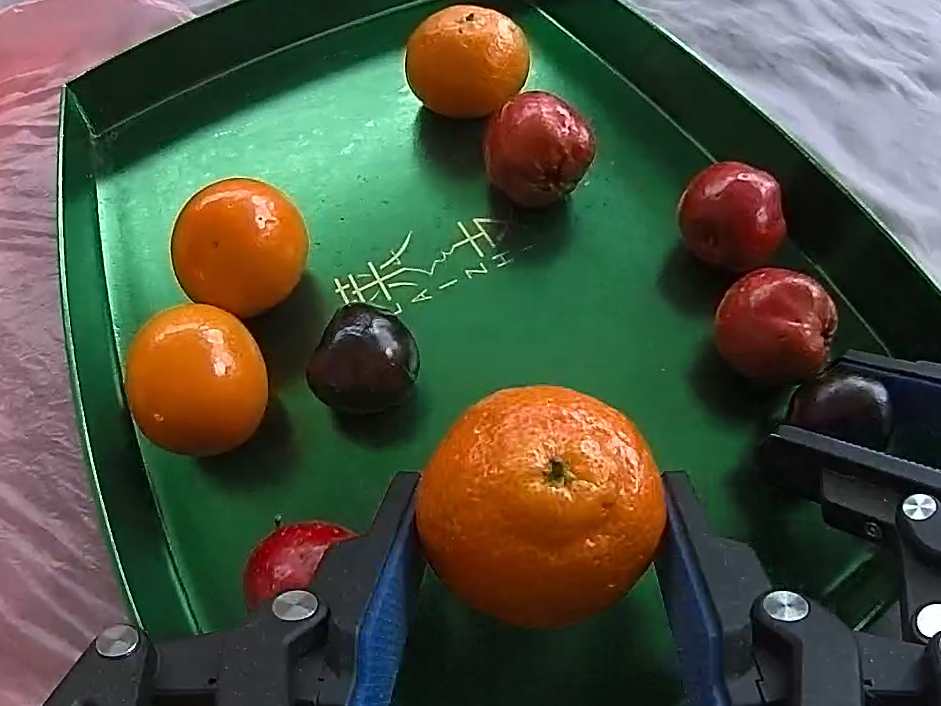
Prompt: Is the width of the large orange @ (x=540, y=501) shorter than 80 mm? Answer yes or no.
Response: yes

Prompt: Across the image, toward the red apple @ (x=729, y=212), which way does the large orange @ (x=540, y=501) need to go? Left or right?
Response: right

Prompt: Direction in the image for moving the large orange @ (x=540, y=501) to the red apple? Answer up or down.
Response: up

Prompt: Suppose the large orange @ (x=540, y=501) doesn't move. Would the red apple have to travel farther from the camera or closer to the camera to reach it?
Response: closer

